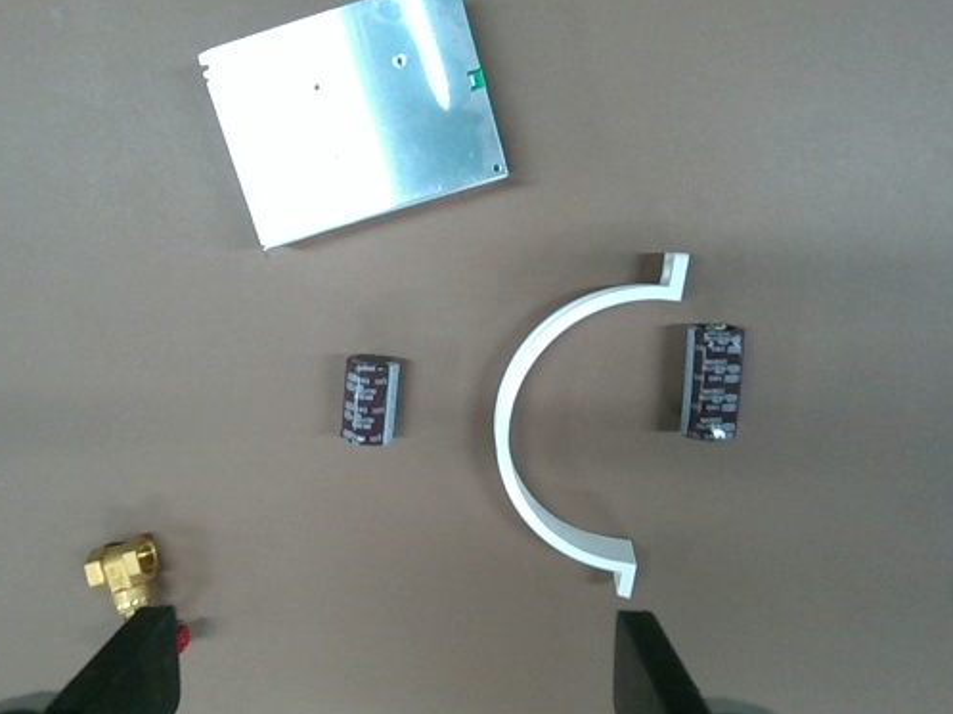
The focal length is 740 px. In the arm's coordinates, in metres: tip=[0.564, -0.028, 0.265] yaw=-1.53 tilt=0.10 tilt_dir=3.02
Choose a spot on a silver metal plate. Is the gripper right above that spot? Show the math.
Silver metal plate: pixel (353, 108)
Spot straight below the gripper: (432, 390)
Offset right in the picture ≈ -0.033 m
Offset up in the picture ≈ 0.150 m
Picture right, in the arm's axes = (cos(yaw), sin(yaw)) = (cos(-1.53), sin(-1.53)) = (0.041, -0.999)
Picture up, in the arm's axes = (-sin(yaw), cos(yaw)) = (0.999, 0.041)
Move = offset right × picture right + offset up × picture up = -0.033 × (0.041, -0.999) + 0.150 × (0.999, 0.041) = (0.148, 0.039) m
Target = tip + move = (0.564, -0.028) + (0.148, 0.039) = (0.712, 0.011) m
Length of the move = √(0.148² + 0.039²) = 0.153 m
Lined up (within 0.02 m)? 0.153 ≥ 0.02, so no
